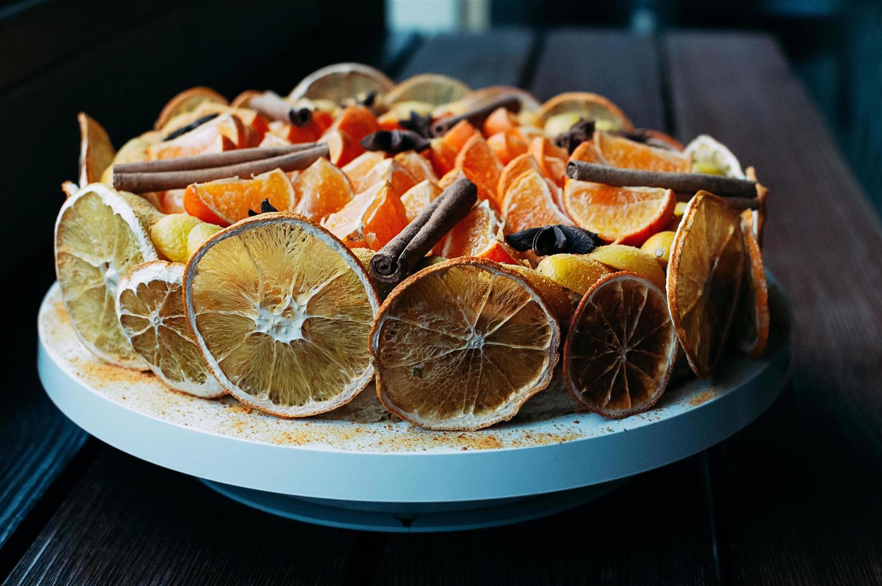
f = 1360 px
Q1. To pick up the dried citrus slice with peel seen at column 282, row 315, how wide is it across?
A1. approximately 3 in

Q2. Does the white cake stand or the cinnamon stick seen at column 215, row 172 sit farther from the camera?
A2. the cinnamon stick

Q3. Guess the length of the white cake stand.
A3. approximately 10 in

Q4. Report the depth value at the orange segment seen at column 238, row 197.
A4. approximately 22 in

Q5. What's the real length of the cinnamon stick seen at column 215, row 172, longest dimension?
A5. approximately 3 in

